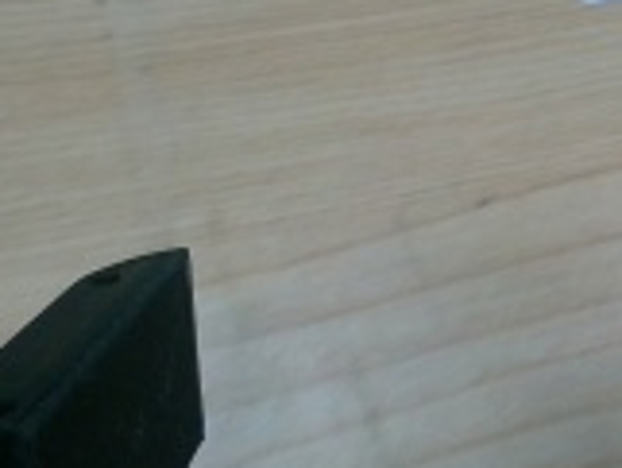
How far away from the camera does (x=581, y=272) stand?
0.14 meters

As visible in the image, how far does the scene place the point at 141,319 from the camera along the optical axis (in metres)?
0.09

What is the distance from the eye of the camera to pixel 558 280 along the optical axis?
13.5 cm

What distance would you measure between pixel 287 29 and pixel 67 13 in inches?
1.76

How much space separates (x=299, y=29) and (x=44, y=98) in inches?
1.97

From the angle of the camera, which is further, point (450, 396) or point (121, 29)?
point (121, 29)

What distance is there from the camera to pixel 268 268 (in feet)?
0.47

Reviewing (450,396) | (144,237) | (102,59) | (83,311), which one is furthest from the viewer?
(102,59)

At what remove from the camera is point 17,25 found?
179mm

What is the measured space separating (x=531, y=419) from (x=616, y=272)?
3.0 centimetres

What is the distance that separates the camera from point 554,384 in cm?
12.6

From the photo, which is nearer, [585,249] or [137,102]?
[585,249]

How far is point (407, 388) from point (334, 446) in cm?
1.4

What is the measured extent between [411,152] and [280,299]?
37mm

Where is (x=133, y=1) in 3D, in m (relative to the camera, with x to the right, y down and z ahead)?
(-0.035, -0.047, 0.180)

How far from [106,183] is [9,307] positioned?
0.089 ft

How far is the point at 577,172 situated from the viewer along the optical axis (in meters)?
0.15

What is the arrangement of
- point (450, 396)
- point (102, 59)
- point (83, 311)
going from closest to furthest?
point (83, 311) → point (450, 396) → point (102, 59)

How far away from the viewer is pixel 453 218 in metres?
0.14

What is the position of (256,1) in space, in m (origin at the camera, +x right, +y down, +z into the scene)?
(-0.010, -0.047, 0.177)

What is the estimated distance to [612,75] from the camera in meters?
0.16

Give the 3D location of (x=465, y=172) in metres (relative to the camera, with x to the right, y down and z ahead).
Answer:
(0.028, -0.011, 0.149)

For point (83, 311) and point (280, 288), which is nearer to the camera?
point (83, 311)
